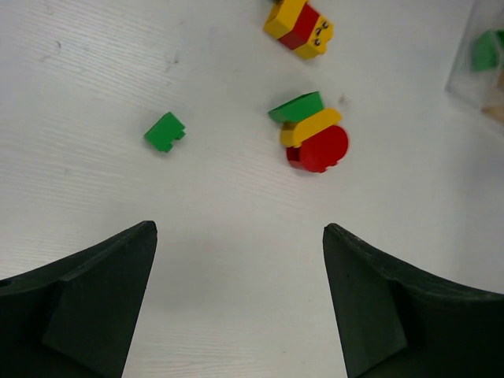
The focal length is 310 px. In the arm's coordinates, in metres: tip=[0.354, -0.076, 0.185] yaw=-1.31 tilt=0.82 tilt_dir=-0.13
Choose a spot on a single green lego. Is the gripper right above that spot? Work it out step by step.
Single green lego: at (164, 131)
Spot straight below the gripper: (180, 188)
Error right in the picture ≈ -0.017 m
Error up in the picture ≈ 0.053 m
Picture right, in the arm's axes = (cos(yaw), sin(yaw)) = (cos(-1.31), sin(-1.31)) = (0.258, -0.966)
Picture up, in the arm's axes = (-sin(yaw), cos(yaw)) = (0.966, 0.258)
Move = error right × picture right + error up × picture up = -0.017 × (0.258, -0.966) + 0.053 × (0.966, 0.258) = (0.047, 0.030) m
Target = tip + move = (0.354, -0.076) + (0.047, 0.030) = (0.401, -0.046) m
Distance to move = √(0.047² + 0.030²) = 0.056 m
Lined up (within 0.02 m)? 0.056 ≥ 0.02, so no
